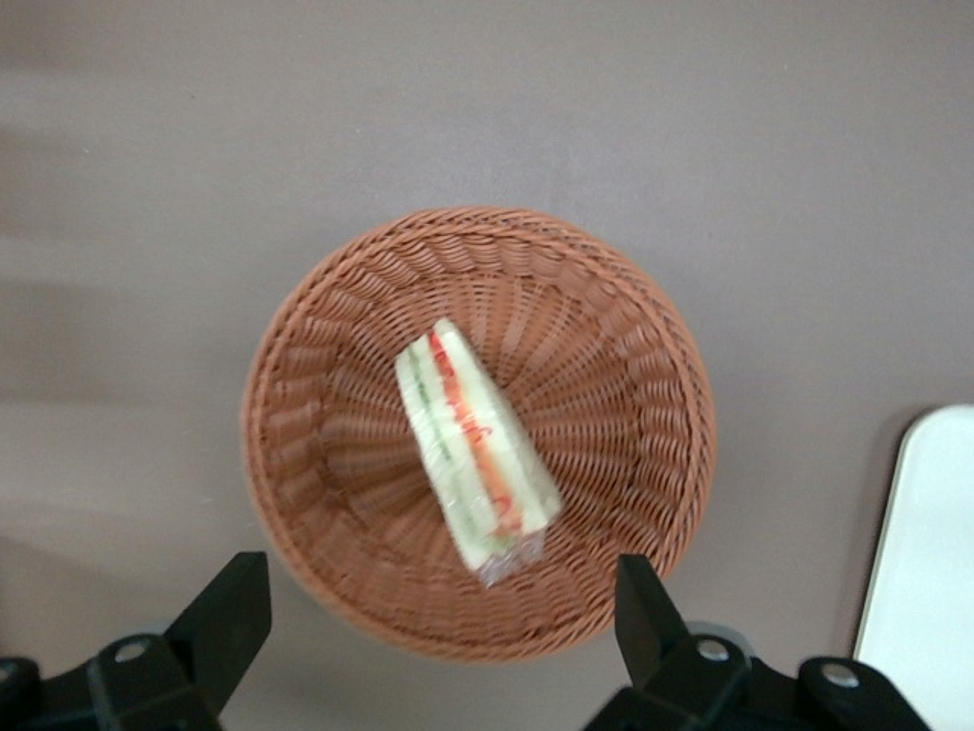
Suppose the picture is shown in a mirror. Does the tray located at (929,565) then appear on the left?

Yes.

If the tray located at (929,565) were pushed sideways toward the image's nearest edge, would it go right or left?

Right.

